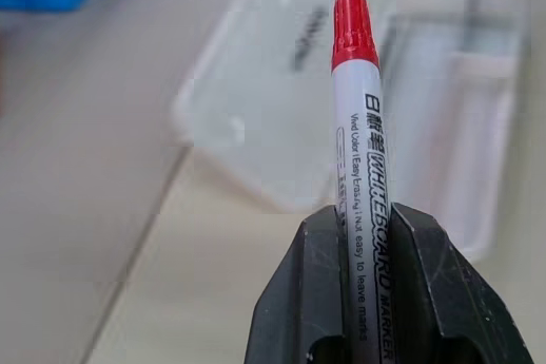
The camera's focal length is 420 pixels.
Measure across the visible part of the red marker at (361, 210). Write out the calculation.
Actual span ≈ 1.1 cm
Opposite edges: (338, 212), (389, 209)
Span in the image = √((389 − 338)² + (212 − 209)²) = 51 px
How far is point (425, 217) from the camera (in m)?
0.086
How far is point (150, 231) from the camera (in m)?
0.246
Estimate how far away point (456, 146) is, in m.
0.241
